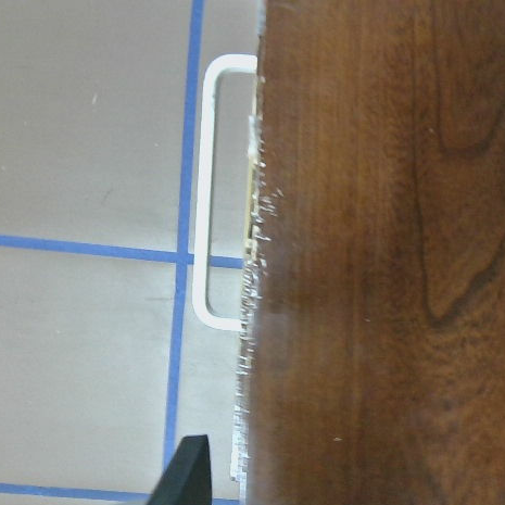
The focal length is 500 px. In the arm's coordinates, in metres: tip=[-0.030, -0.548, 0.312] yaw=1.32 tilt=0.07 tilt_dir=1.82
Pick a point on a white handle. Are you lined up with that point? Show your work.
White handle: at (227, 64)
Where the gripper would land: (333, 355)
Gap right in the image ~ -0.075 m
Gap up in the image ~ 0.213 m
Image right, in the arm's axes = (cos(yaw), sin(yaw)) = (cos(1.32), sin(1.32)) = (0.248, 0.969)
Image up, in the arm's axes = (-sin(yaw), cos(yaw)) = (-0.969, 0.248)
Move = gap right * image right + gap up * image up = -0.075 * (0.248, 0.969) + 0.213 * (-0.969, 0.248) = (-0.225, -0.020) m
Target = tip + move = (-0.030, -0.548) + (-0.225, -0.020) = (-0.255, -0.568) m
Length of the move = sqrt((-0.225)**2 + (-0.020)**2) = 0.226 m
Lined up (within 0.02 m)? 0.226 >= 0.02, so no
